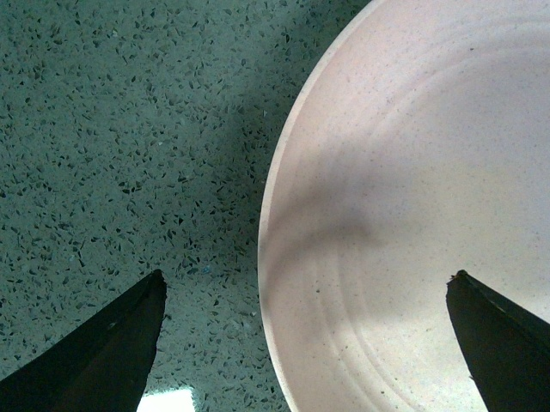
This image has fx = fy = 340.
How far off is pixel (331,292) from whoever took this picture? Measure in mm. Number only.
130

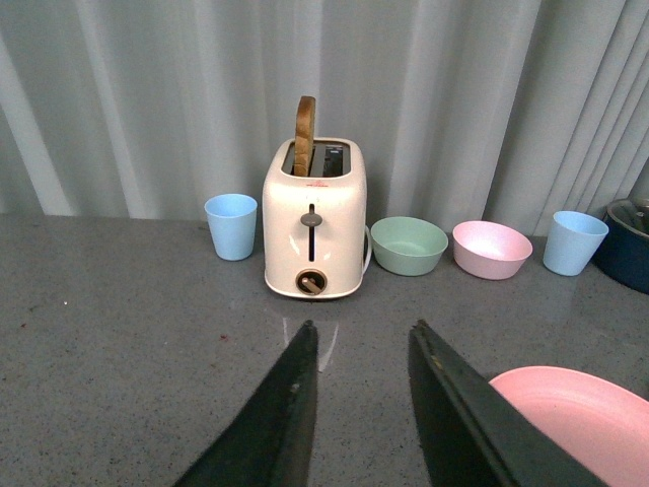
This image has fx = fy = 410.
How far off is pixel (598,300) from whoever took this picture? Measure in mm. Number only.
573

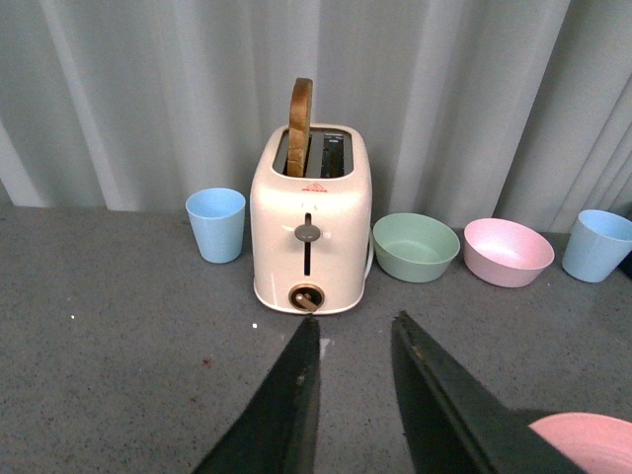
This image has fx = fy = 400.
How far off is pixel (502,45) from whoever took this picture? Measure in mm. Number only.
484

